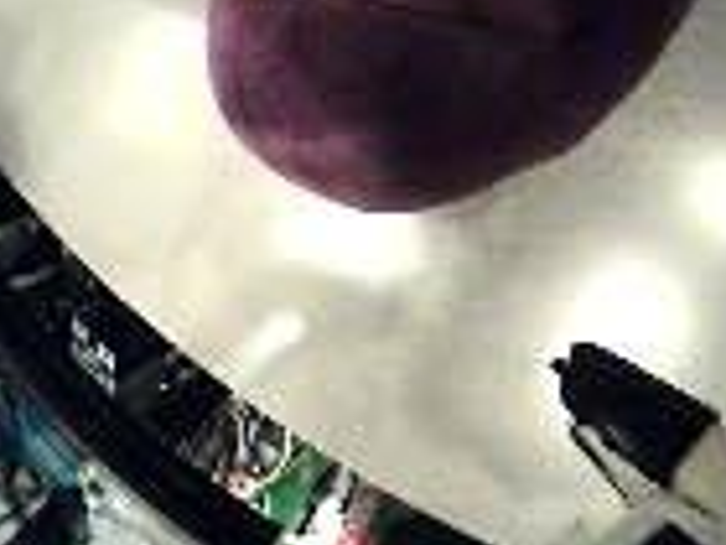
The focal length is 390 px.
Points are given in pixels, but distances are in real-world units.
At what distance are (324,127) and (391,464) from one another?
18.7 centimetres

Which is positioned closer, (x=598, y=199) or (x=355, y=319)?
(x=598, y=199)

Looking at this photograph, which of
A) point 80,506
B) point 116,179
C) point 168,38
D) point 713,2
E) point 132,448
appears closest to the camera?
point 713,2

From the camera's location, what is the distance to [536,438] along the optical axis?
16.4cm

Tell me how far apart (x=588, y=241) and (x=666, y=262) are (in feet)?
0.10

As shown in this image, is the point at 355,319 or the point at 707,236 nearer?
the point at 707,236

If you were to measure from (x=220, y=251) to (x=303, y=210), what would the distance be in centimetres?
5.4

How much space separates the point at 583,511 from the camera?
0.17m

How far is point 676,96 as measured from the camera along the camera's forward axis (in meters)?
0.10

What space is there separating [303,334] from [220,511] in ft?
0.53

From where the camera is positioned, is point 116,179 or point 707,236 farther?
point 116,179

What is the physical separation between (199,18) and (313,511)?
4.287 feet

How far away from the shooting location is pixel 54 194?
0.768ft

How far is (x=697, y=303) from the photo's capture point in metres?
0.12

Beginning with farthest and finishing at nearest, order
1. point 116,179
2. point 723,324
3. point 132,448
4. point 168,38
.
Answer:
point 132,448
point 116,179
point 168,38
point 723,324

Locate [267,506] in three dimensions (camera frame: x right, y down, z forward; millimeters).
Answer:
(-250, 588, 900)

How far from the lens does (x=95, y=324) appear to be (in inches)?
10.25

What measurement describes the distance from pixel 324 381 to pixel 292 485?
3.173 feet

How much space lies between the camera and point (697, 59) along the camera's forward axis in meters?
0.09

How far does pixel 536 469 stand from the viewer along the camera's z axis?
17.0 centimetres

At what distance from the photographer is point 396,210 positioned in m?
0.09

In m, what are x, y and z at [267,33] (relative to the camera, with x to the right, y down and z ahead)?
(-0.018, -0.042, 0.062)

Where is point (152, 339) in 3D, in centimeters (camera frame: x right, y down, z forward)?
(-17.2, 5.6, 30.2)
